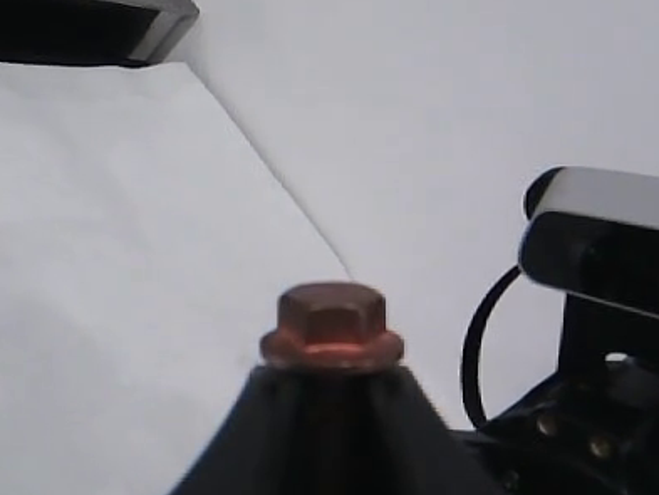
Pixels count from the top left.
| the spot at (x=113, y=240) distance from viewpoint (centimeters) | 63.2 |
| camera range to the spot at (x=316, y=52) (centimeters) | 83.3 |
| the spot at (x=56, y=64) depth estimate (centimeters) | 76.2 |
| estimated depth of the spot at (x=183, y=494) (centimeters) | 8.3 |
